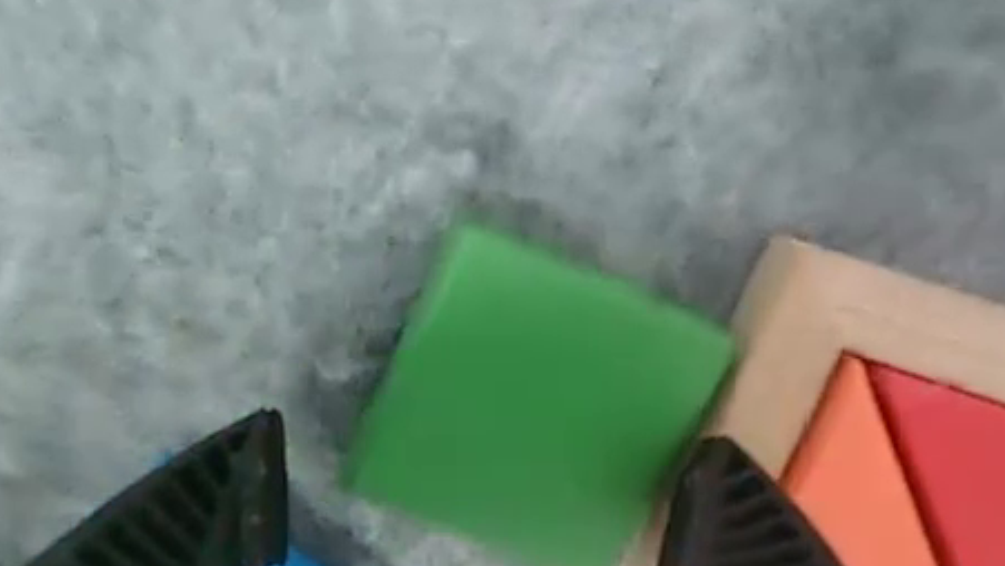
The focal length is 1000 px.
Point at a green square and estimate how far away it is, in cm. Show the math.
Position in the image: (538, 404)
Endpoints: (399, 345), (669, 468)
Size in pixels = √((669 − 399)² + (468 − 345)²) = 297 px
Physical size ≈ 3.6 cm
Distance = focal length × physical size / size in pixels = 1000 × 3.6 / 297 = 12.1 cm
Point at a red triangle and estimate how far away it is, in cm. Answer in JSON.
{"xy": [979, 455], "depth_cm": 11.9}
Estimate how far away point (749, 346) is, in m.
0.118
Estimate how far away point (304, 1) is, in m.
0.116
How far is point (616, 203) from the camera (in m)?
0.122
